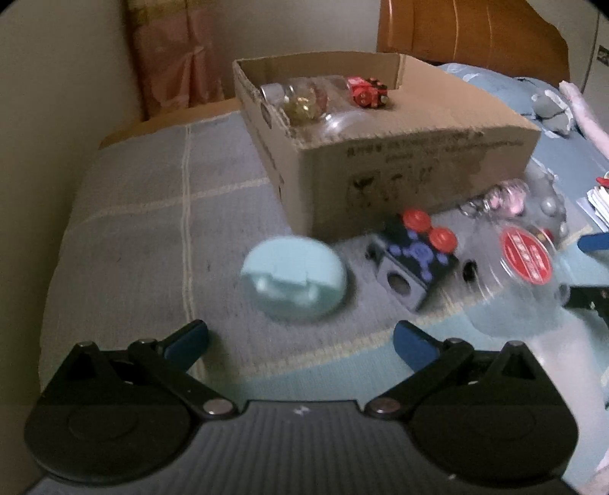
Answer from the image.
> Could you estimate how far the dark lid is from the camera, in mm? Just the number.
Not found
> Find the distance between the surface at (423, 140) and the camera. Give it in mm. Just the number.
144
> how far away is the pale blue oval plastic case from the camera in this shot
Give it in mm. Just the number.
145
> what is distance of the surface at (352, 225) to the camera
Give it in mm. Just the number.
179
